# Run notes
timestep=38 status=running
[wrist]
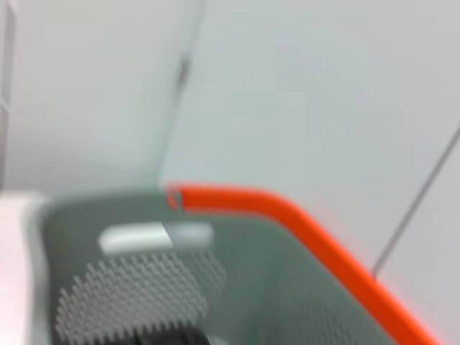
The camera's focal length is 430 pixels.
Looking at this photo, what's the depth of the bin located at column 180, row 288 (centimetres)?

43.6 cm

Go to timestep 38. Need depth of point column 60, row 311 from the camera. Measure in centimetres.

37.6 cm

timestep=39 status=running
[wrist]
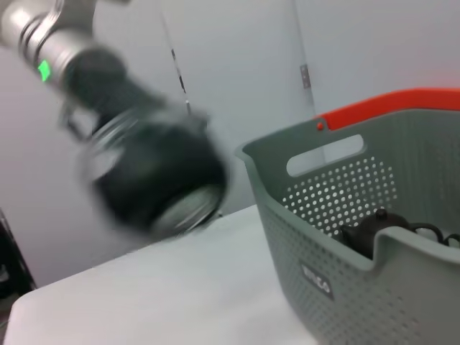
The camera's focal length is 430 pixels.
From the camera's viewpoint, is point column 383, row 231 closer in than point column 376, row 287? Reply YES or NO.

YES

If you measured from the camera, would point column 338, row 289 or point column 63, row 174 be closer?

point column 338, row 289

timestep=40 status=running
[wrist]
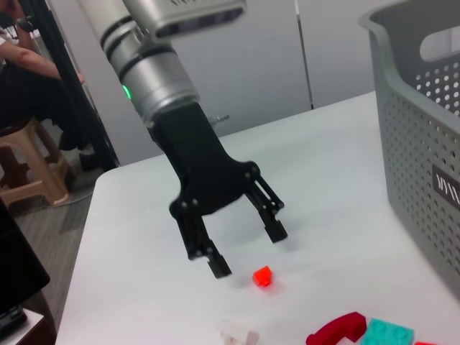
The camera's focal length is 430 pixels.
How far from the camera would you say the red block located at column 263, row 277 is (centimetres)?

39.7 cm

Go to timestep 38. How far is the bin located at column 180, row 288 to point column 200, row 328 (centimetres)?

7.0 cm

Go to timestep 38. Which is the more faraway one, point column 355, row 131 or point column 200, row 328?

point column 200, row 328

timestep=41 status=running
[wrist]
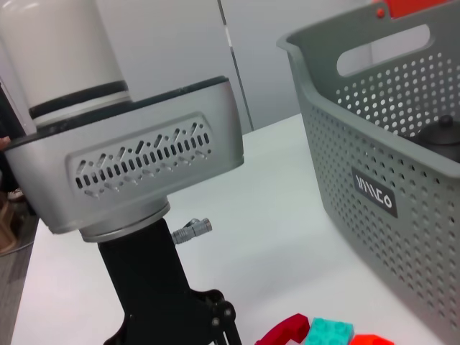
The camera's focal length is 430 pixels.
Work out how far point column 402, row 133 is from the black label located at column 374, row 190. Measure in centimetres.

21.3 cm

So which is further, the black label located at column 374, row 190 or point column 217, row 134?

the black label located at column 374, row 190

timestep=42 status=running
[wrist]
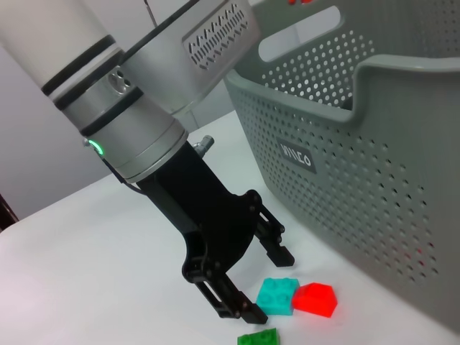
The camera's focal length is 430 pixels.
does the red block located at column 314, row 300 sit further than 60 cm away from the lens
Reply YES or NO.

NO

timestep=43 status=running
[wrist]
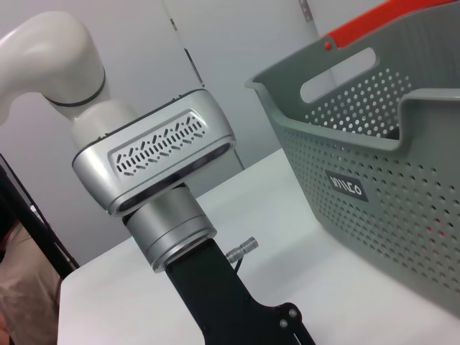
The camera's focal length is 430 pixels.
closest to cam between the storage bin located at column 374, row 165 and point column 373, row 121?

the storage bin located at column 374, row 165

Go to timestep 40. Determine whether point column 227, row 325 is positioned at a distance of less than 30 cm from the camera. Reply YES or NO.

NO

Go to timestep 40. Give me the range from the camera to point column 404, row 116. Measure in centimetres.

33.3 cm

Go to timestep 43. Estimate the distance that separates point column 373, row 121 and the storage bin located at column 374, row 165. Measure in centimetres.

26.2 cm

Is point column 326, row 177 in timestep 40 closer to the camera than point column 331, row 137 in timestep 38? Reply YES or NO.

NO

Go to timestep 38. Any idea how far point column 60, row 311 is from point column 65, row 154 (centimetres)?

35.8 cm

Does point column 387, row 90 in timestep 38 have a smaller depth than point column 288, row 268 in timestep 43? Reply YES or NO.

YES

